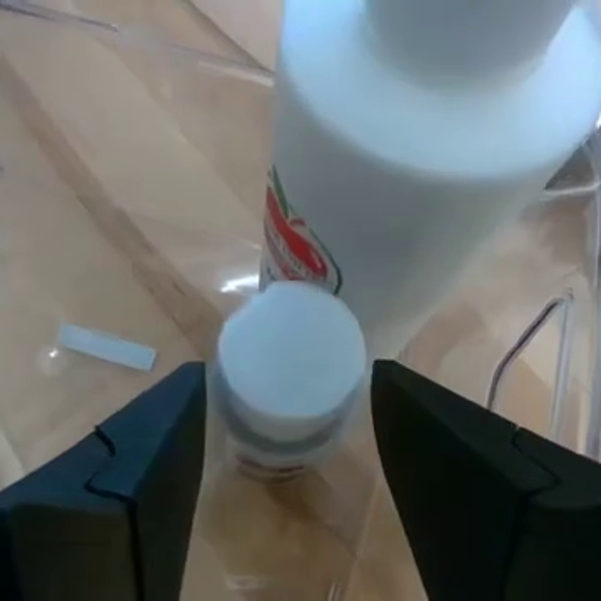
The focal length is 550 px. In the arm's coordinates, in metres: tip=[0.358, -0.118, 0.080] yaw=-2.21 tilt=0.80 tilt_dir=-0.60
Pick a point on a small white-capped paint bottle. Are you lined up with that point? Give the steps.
Small white-capped paint bottle: pixel (291, 383)
Where the gripper would land if lowered straight down: (301, 388)
Gap right in the picture: about -0.002 m
Gap up in the picture: about -0.002 m
Picture right, in the arm's axes = (cos(yaw), sin(yaw)) = (cos(-2.21), sin(-2.21)) = (-0.597, -0.803)
Picture up, in the arm's axes = (-sin(yaw), cos(yaw)) = (0.803, -0.597)
Move = gap right * picture right + gap up * picture up = -0.002 * (-0.597, -0.803) + (-0.002) * (0.803, -0.597) = (0.000, 0.003) m
Goal = tip + move = (0.358, -0.118) + (0.000, 0.003) = (0.358, -0.115) m
Length of the move = sqrt(0.000^2 + 0.003^2) = 0.003 m
Lined up (within 0.02 m)? 0.003 < 0.02, so yes
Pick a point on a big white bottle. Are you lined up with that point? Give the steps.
Big white bottle: pixel (436, 151)
Where the gripper would land if lowered straight down: (301, 388)
Gap right in the picture: about 0.016 m
Gap up in the picture: about 0.020 m
Picture right, in the arm's axes = (cos(yaw), sin(yaw)) = (cos(-2.21), sin(-2.21)) = (-0.597, -0.803)
Picture up, in the arm's axes = (-sin(yaw), cos(yaw)) = (0.803, -0.597)
Move = gap right * picture right + gap up * picture up = 0.016 * (-0.597, -0.803) + 0.020 * (0.803, -0.597) = (0.007, -0.025) m
Goal = tip + move = (0.358, -0.118) + (0.007, -0.025) = (0.365, -0.143) m
Length of the move = sqrt(0.007^2 + (-0.025)^2) = 0.026 m
Lined up (within 0.02 m)? 0.026 >= 0.02, so no
